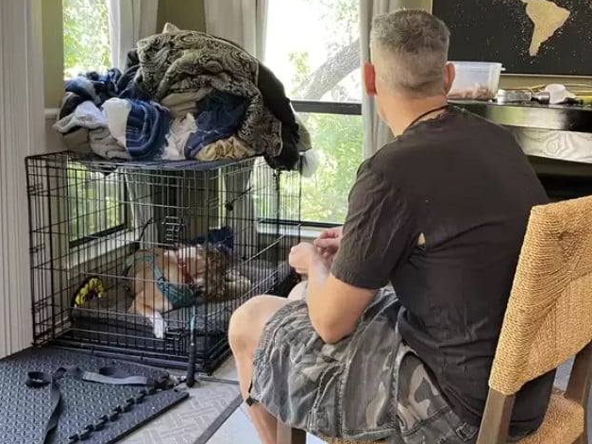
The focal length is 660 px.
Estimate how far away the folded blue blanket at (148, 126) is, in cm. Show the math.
Opposite edges: (147, 100), (147, 160)
Real span ≈ 21.7 cm
Span in pixels = 160 − 100 = 60 px
Distance from the camera = focal length × real span / span in pixels = 660 × 21.7 / 60 = 238.7 cm
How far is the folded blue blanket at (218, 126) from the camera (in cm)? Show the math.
Opposite edges: (214, 90), (193, 159)
Real span ≈ 27.2 cm
Span in pixels = √((214 − 193)² + (159 − 90)²) = 72 px
Distance from the camera = focal length × real span / span in pixels = 660 × 27.2 / 72 = 249.3 cm
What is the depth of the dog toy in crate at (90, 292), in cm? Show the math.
Opposite edges: (72, 300), (104, 285)
Real span ≈ 13.6 cm
Span in pixels = √((104 − 72)² + (300 − 285)²) = 35 px
Distance from the camera = focal length × real span / span in pixels = 660 × 13.6 / 35 = 256.5 cm
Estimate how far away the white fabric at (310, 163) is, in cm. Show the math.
Opposite edges: (311, 149), (309, 178)
Real span ≈ 13.3 cm
Span in pixels = √((311 − 309)² + (178 − 149)²) = 29 px
Distance from the camera = focal length × real span / span in pixels = 660 × 13.3 / 29 = 302.7 cm
